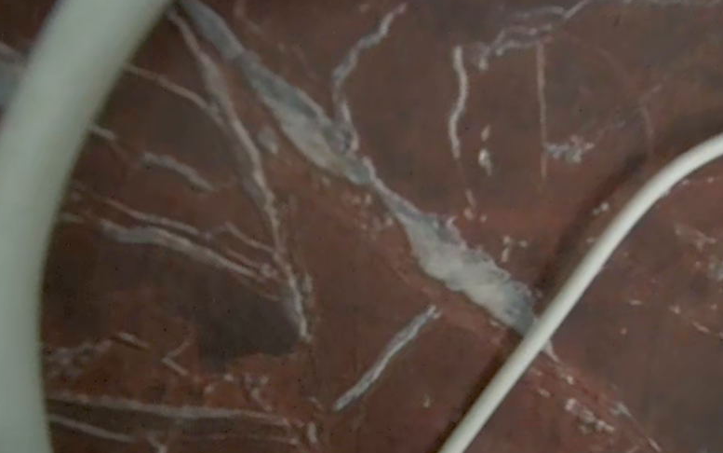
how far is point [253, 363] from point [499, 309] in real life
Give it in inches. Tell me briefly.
Going straight from point [499, 309] to point [253, 363] covers 1.6 inches.

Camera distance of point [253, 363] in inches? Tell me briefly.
Looking through the camera, point [253, 363] is about 3.5 inches away.

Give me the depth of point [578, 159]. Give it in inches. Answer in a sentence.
In this image, the depth of point [578, 159] is roughly 4.2 inches.

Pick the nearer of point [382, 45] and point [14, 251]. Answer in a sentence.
From the camera's viewpoint, the closer of point [382, 45] and point [14, 251] is point [14, 251].

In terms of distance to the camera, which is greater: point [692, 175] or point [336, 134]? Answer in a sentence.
Of point [692, 175] and point [336, 134], the more distant from the viewpoint is point [692, 175].

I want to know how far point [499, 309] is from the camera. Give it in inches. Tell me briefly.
The picture puts point [499, 309] at a depth of 4.1 inches.

